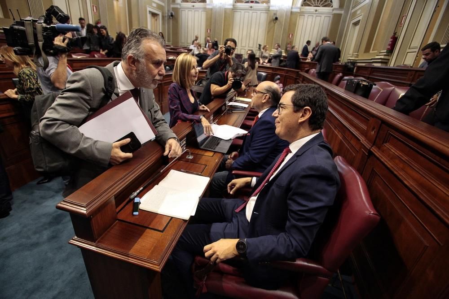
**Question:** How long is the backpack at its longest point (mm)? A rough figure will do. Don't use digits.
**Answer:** four hundred fifty-seven millimetres

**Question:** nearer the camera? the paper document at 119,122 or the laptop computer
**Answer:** the paper document

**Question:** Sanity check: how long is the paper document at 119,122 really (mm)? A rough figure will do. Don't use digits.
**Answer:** two hundred seventy-three millimetres

